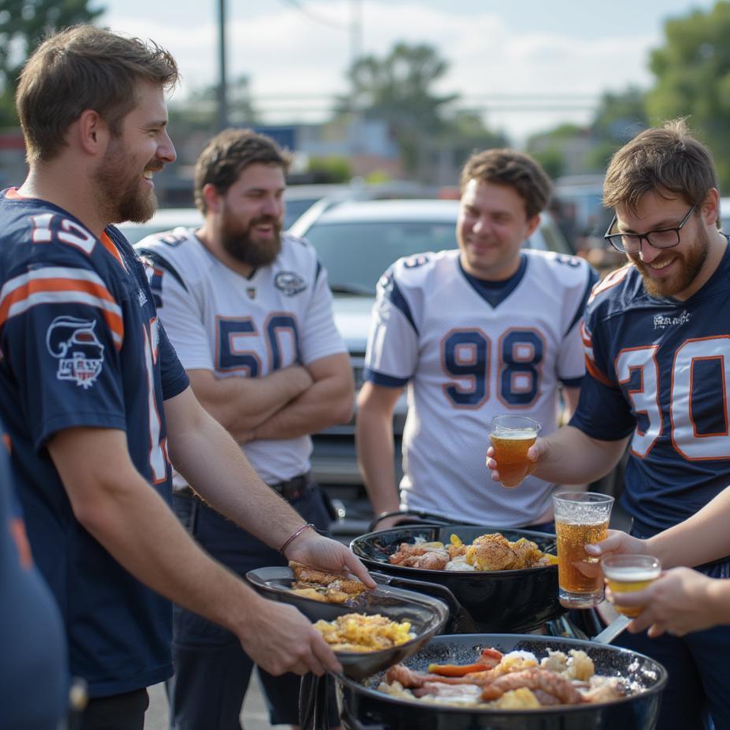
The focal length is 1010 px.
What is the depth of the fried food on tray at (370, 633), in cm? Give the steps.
Opposite edges: (319, 634), (413, 634)
Real size ≈ 23.0 cm
Size in pixels = 413 - 319 = 94 px
Distance = focal length × real size / size in pixels = 1010 × 23.0 / 94 = 247.1 cm
